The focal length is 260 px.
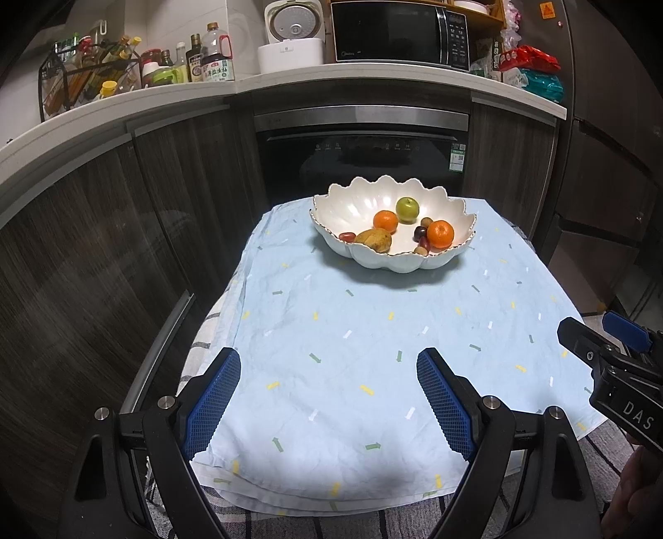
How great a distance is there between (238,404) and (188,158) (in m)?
0.45

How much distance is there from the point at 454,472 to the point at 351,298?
0.825 feet

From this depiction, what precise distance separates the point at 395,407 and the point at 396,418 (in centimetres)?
1.3

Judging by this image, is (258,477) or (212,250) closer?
(258,477)

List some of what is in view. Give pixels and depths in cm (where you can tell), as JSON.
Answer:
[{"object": "long yellow-brown fruit", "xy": [374, 240], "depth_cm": 37.6}, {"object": "green apple", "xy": [407, 208], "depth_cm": 44.8}, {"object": "white bowl", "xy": [394, 259], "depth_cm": 31.5}, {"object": "small red fruit", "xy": [347, 236]}, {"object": "blue cloth", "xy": [373, 353], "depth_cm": 27.7}]

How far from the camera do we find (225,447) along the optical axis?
0.20 metres

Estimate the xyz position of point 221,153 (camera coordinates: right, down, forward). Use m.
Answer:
(-0.264, -0.317, 0.530)

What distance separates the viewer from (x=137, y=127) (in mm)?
256

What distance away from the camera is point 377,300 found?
338 millimetres

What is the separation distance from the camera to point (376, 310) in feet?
1.07

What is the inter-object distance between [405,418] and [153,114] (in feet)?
1.82

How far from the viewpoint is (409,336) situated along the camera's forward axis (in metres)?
0.29

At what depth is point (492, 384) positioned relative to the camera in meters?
0.22

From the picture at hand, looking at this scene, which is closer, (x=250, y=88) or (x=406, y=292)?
(x=406, y=292)

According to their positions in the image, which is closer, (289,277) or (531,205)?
(289,277)

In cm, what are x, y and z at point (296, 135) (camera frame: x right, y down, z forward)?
(-8.5, -39.4, 60.1)

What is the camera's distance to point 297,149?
0.63 m

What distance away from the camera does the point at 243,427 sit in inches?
8.47
